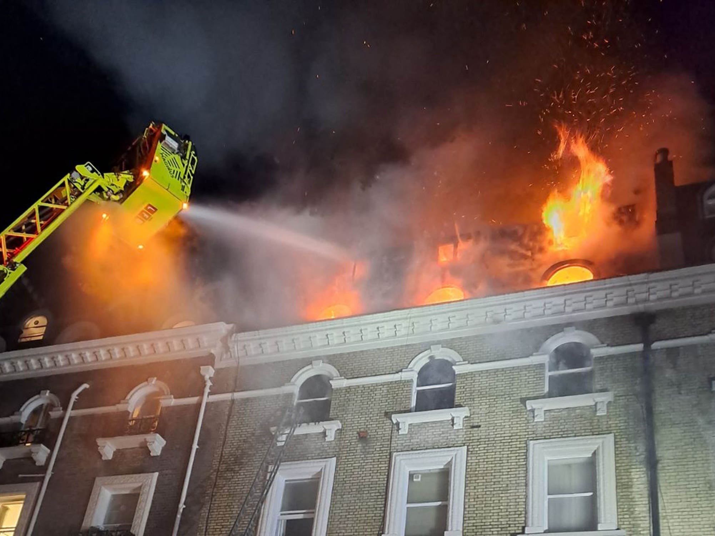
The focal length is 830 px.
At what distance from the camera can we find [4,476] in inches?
853

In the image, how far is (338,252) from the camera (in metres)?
25.8

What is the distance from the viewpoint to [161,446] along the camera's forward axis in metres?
20.4

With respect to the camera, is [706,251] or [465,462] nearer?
[465,462]

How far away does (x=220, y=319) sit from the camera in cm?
2355

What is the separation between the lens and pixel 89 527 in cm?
1964

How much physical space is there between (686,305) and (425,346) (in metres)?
5.78

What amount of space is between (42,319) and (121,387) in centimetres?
527

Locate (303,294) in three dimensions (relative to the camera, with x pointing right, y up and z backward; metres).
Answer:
(-1.60, -0.78, -24.63)

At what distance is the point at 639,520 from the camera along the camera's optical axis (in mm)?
14810

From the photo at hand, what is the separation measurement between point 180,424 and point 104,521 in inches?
113

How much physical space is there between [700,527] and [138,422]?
1335 cm

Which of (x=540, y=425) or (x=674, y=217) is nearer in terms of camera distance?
(x=540, y=425)

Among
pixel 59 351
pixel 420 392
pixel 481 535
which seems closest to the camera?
pixel 481 535

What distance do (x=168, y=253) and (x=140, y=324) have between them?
141 inches

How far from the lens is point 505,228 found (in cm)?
2363

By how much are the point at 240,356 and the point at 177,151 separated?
560cm

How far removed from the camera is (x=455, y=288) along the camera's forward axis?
22.7m

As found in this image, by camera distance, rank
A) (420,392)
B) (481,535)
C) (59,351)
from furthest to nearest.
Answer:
(59,351) > (420,392) > (481,535)

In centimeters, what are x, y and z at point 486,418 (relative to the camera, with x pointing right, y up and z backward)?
(273, -318, -1747)

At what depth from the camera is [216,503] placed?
62.0ft

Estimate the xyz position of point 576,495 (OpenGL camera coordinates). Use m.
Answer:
(4.21, -4.39, -15.89)

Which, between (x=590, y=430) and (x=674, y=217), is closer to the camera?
(x=590, y=430)
